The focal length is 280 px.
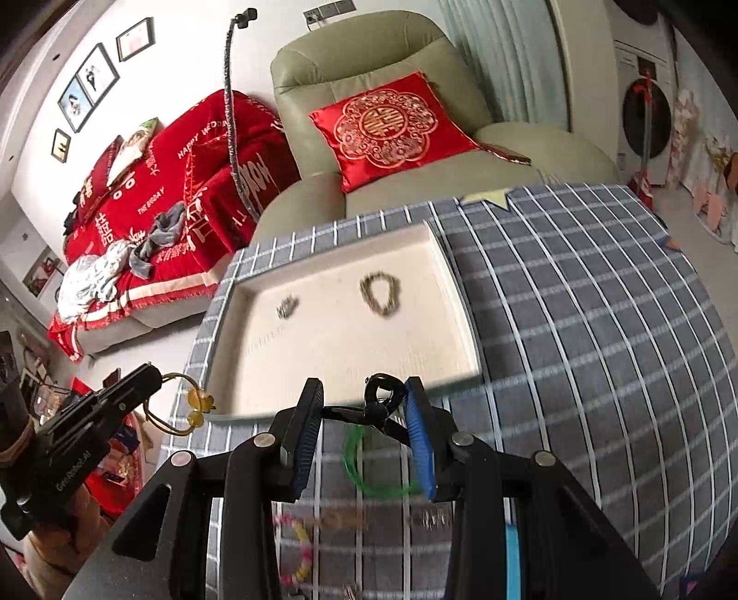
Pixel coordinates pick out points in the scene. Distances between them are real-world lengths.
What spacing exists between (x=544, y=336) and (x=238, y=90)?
1744mm

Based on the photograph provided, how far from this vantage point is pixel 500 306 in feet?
0.867

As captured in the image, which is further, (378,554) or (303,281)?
(303,281)

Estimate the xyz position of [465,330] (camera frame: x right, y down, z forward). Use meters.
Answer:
(0.097, 0.014, 0.253)

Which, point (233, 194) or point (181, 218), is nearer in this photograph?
point (233, 194)

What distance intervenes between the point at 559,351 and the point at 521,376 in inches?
1.84

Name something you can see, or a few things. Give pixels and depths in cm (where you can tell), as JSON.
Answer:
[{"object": "pastel bead bracelet", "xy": [295, 549]}, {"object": "green bangle", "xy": [376, 466]}, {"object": "black hair clip", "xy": [376, 408], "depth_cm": 12.1}]

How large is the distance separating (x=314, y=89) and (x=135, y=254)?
3.518 feet

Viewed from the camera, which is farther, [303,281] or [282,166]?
[282,166]

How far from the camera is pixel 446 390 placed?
217mm

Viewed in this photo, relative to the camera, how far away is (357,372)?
0.273 metres

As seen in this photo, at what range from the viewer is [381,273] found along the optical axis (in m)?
0.335

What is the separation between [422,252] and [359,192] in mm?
477

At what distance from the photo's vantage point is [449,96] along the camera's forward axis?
2.437ft

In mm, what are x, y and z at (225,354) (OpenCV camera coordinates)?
(-176, 51, 337)

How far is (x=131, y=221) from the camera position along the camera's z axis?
134.3 cm

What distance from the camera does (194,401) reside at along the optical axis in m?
0.169

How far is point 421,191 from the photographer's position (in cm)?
60.5
